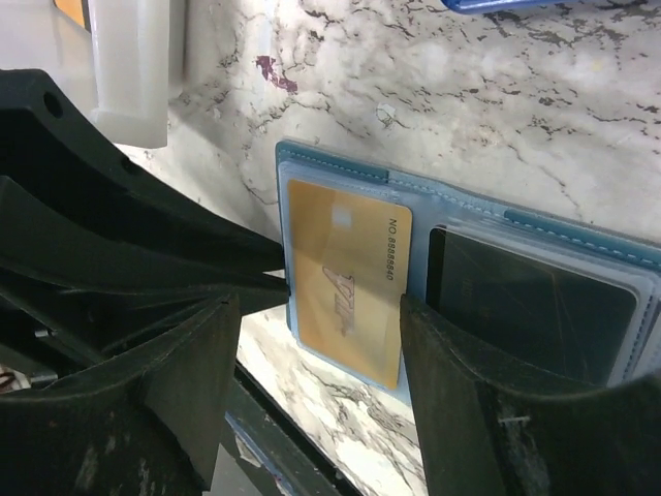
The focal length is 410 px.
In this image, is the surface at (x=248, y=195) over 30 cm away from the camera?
Nope.
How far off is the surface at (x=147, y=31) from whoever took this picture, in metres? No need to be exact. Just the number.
0.16
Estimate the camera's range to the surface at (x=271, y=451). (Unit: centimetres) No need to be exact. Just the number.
32
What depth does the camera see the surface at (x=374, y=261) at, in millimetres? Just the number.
149
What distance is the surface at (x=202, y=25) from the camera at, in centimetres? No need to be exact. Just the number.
18
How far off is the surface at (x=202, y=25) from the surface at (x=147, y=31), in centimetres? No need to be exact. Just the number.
3
